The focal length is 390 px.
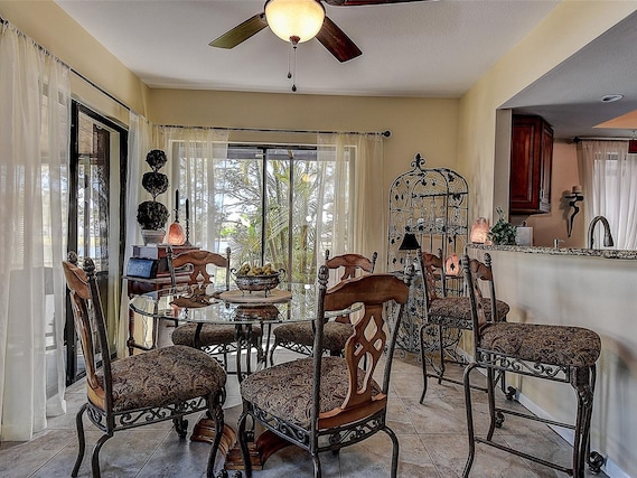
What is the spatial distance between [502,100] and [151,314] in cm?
297

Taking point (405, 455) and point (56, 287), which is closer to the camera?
point (405, 455)

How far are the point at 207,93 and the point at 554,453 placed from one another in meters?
4.07

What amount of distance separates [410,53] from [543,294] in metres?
2.04

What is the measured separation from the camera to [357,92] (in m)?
4.00

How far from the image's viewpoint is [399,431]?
2305 mm

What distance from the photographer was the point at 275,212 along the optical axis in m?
4.23

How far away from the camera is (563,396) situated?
2.24 meters

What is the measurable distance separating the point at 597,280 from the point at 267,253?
301cm

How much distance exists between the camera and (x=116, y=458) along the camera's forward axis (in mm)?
2042

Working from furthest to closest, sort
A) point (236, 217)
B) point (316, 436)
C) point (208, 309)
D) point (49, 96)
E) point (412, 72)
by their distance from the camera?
1. point (236, 217)
2. point (412, 72)
3. point (49, 96)
4. point (208, 309)
5. point (316, 436)

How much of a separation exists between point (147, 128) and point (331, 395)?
331cm

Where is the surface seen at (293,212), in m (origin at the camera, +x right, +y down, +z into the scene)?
(-0.26, -0.29, 4.22)

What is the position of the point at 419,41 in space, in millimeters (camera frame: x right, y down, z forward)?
(743, -1450, 2875)

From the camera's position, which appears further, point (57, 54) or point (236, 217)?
point (236, 217)

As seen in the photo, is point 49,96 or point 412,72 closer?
point 49,96

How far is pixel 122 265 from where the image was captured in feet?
11.7

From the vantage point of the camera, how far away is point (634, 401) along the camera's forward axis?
68.8 inches

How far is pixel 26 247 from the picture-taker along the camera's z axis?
2196mm

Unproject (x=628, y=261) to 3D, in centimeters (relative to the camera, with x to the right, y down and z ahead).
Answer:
(145, 10, 179)

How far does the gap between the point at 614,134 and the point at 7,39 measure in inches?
199

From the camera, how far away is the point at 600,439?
194 centimetres

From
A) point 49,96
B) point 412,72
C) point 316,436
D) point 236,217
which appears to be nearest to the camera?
point 316,436
